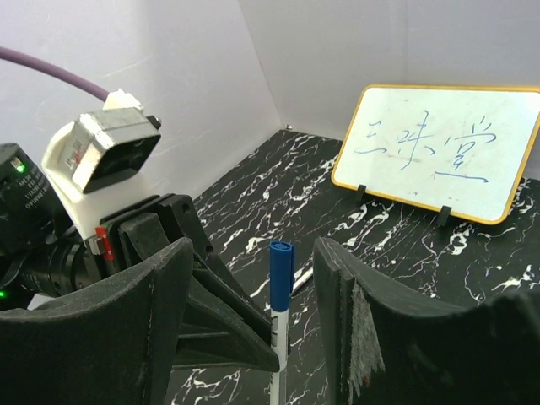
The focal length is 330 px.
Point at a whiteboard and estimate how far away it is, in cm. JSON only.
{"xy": [439, 152], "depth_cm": 53.9}
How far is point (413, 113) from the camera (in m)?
0.584
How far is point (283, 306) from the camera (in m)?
0.182
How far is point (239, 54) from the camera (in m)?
0.823
